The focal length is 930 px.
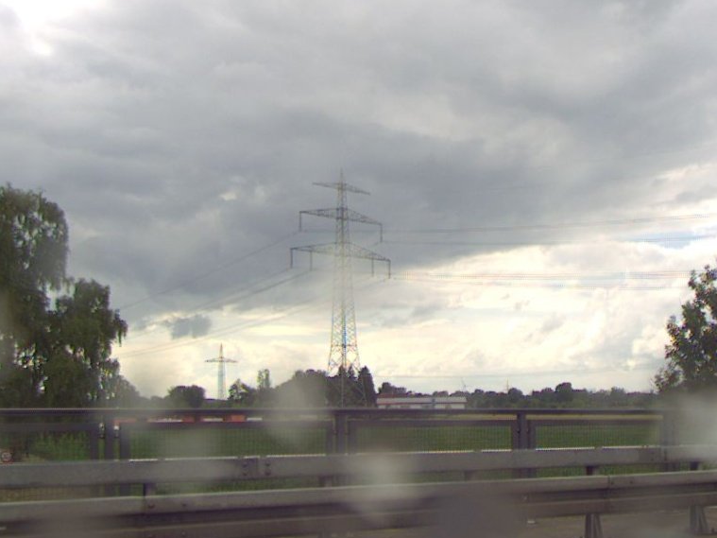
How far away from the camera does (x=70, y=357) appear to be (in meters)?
44.8

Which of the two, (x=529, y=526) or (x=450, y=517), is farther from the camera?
(x=529, y=526)

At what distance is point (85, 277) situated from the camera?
158ft

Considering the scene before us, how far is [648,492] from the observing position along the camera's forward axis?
26.2 feet

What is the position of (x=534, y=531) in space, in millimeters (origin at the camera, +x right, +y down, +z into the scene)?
(1587, 2267, 8139)

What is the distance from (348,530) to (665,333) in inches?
1345

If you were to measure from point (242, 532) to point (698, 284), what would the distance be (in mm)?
37438

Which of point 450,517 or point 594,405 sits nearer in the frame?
point 450,517

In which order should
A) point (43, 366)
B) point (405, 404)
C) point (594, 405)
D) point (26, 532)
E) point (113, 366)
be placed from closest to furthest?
point (26, 532)
point (405, 404)
point (594, 405)
point (43, 366)
point (113, 366)

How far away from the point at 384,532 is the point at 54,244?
4411cm

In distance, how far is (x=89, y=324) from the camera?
46.1 metres

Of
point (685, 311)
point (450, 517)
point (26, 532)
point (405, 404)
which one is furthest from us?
point (685, 311)

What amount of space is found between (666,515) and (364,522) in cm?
417

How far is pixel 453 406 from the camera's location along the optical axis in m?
8.73

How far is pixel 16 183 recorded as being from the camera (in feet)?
164

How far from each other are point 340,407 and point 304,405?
36cm

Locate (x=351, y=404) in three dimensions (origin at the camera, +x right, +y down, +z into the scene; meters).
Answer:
(-0.05, 1.16, 8.15)

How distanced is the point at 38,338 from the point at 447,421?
4099 cm

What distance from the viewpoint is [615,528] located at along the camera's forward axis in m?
8.41

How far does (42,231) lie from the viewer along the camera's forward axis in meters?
48.8

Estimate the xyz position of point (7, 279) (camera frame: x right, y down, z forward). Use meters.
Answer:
(-17.28, 0.59, 46.60)

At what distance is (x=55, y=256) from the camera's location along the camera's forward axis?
5262cm
